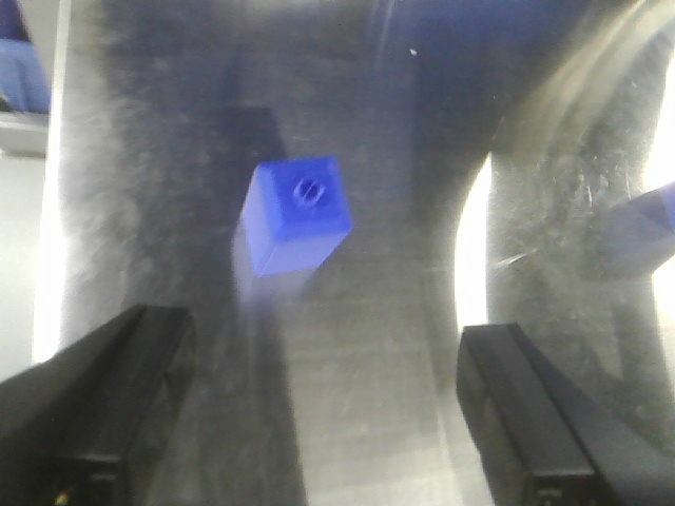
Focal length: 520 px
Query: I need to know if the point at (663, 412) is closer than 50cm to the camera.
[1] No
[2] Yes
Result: 2
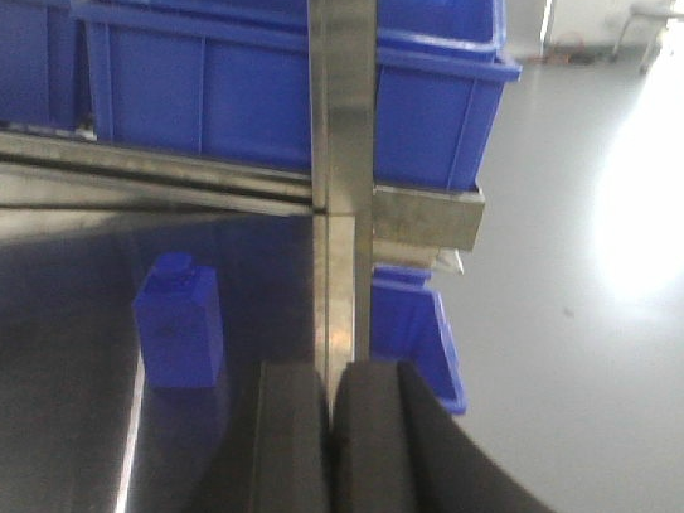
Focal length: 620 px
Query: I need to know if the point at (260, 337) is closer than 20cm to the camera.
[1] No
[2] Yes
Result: 1
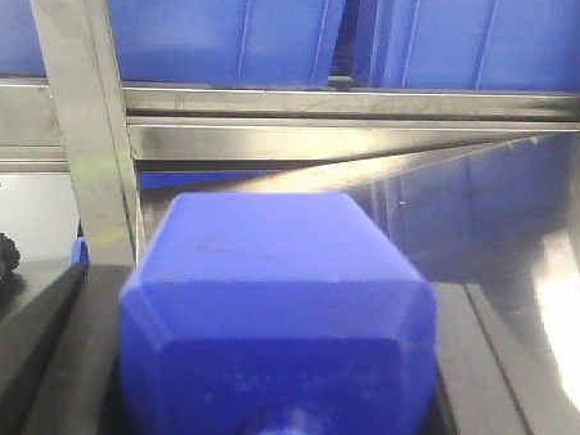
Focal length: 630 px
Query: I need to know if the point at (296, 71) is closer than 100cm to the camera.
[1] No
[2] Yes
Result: 2
